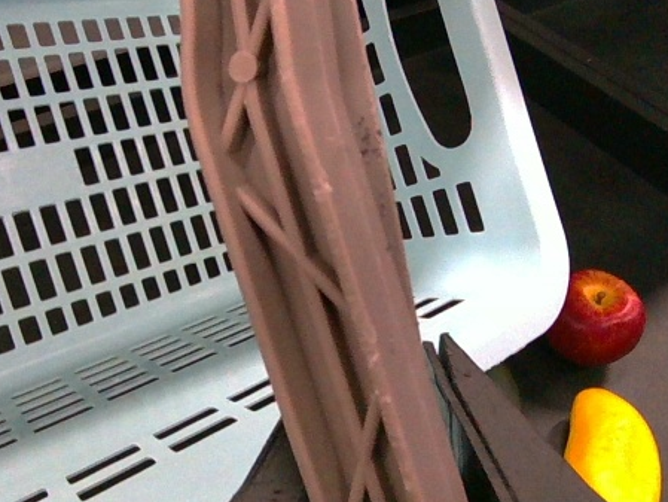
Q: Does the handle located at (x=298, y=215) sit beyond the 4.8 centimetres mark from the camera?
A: Yes.
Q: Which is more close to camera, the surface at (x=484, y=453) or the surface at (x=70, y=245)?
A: The surface at (x=484, y=453).
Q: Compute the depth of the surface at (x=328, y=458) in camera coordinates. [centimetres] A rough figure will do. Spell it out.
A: Seven centimetres.
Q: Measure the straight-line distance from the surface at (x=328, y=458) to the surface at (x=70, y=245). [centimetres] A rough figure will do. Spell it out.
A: Thirty-one centimetres.
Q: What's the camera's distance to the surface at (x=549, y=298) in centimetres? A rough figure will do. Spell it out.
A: Twenty-six centimetres.
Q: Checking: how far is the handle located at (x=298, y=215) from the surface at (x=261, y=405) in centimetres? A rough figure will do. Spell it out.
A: Seventeen centimetres.
